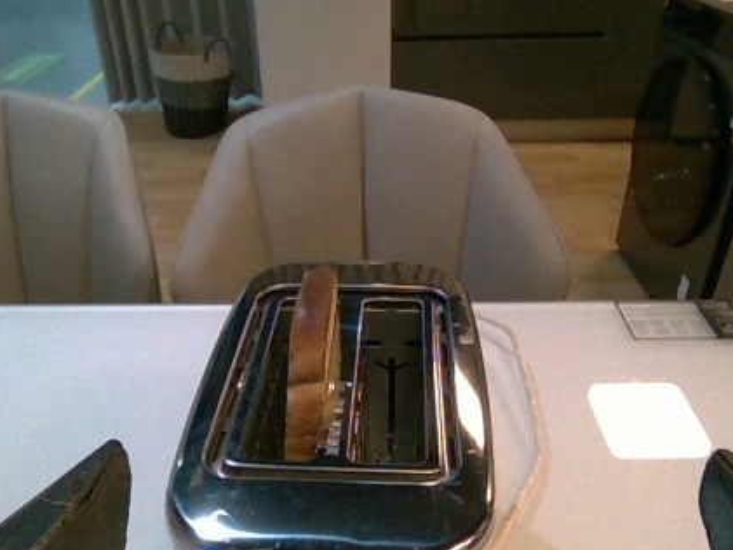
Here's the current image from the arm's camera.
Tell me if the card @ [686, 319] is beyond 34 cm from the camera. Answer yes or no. Yes
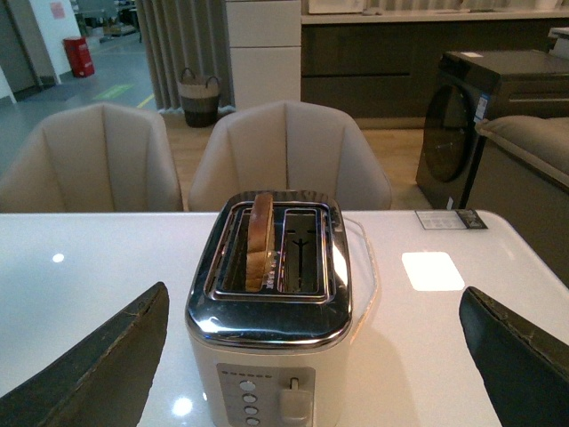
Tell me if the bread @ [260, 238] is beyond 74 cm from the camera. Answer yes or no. No
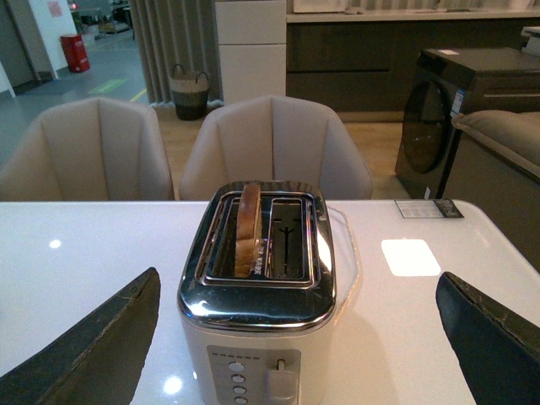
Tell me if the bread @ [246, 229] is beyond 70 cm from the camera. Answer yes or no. No
